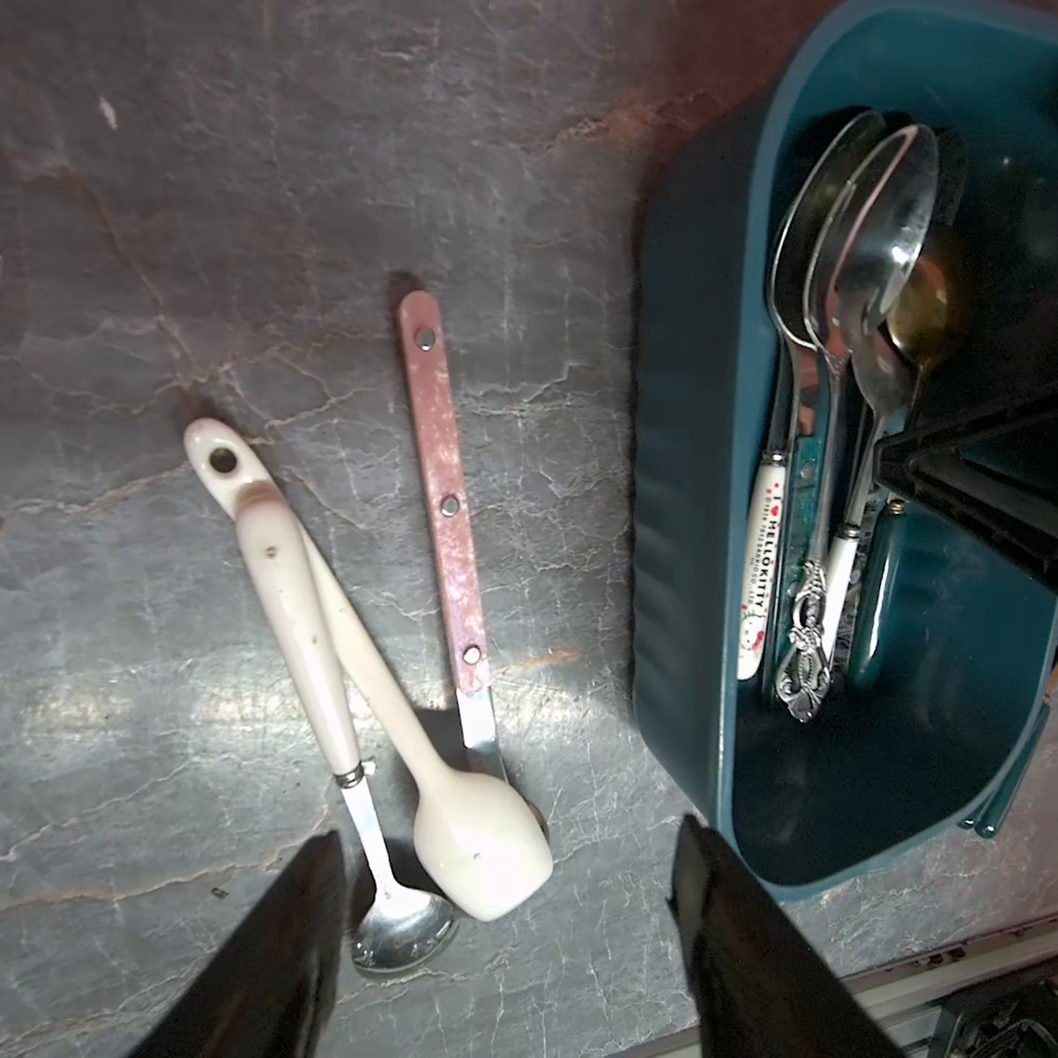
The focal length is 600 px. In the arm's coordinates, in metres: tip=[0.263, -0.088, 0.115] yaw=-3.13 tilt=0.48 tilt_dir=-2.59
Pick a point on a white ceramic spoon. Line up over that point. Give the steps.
White ceramic spoon: at (480, 843)
Spot straight below the gripper: (379, 623)
Offset right in the image ≈ 0.023 m
Offset up in the image ≈ -0.063 m
Image right, in the arm's axes = (cos(yaw), sin(yaw)) = (cos(-3.13), sin(-3.13)) = (-1.000, -0.012)
Image up, in the arm's axes = (-sin(yaw), cos(yaw)) = (0.012, -1.000)
Move = offset right · image right + offset up · image up = 0.023 · (-1.000, -0.012) + (-0.063) · (0.012, -1.000) = (-0.024, 0.063) m
Target = tip + move = (0.263, -0.088) + (-0.024, 0.063) = (0.239, -0.025) m
Length of the move = √((-0.024)² + 0.063²) = 0.067 m
Lined up before the move (within 0.02 m)? 0.067 ≥ 0.02, so no
